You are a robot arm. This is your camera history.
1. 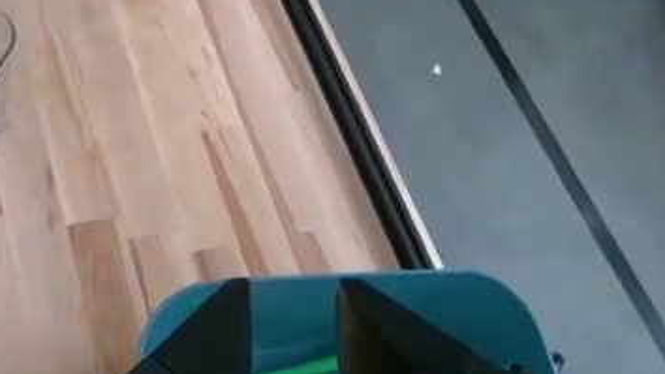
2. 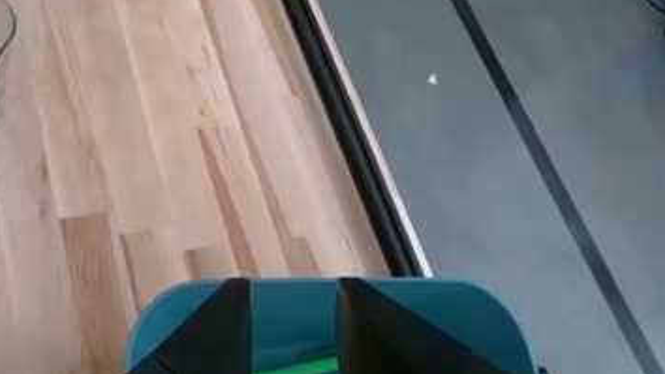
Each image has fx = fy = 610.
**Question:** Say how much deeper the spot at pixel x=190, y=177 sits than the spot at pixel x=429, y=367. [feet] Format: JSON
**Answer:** {"estimate_ft": 1.5}

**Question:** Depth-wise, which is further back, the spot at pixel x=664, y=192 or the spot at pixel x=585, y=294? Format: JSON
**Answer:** {"estimate": "spot at pixel x=664, y=192"}

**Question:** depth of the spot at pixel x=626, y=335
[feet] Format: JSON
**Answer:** {"estimate_ft": 6.5}

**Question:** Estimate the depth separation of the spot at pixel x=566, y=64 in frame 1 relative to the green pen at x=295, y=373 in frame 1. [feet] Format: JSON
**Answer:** {"estimate_ft": 6.4}

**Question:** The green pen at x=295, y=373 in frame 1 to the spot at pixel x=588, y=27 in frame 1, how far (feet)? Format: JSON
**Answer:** {"estimate_ft": 8.2}

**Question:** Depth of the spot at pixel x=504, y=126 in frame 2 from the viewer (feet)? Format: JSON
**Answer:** {"estimate_ft": 7.2}

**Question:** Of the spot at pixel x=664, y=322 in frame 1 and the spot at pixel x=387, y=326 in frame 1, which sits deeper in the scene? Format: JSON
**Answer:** {"estimate": "spot at pixel x=664, y=322 in frame 1"}

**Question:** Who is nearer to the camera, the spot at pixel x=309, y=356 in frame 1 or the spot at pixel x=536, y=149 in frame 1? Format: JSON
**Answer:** {"estimate": "spot at pixel x=309, y=356 in frame 1"}

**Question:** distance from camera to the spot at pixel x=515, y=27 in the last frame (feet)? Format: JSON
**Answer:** {"estimate_ft": 8.2}

